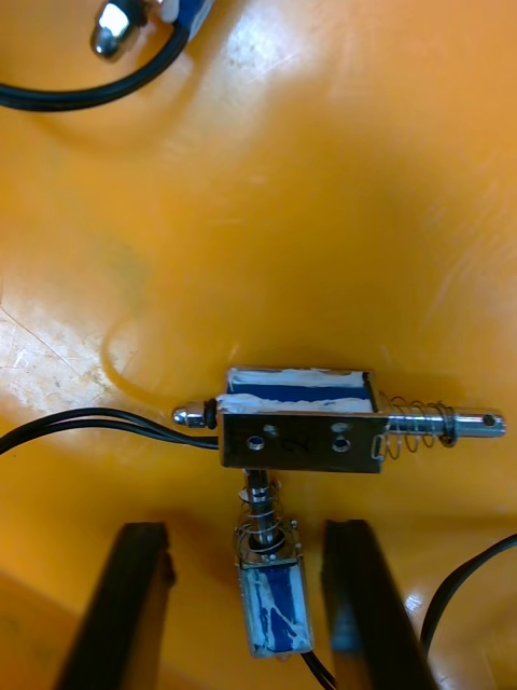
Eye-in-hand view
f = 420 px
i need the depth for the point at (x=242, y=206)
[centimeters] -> 7.6cm.
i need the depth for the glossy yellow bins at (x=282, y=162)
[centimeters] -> 7.3cm.
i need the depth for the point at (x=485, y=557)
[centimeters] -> 10.0cm.
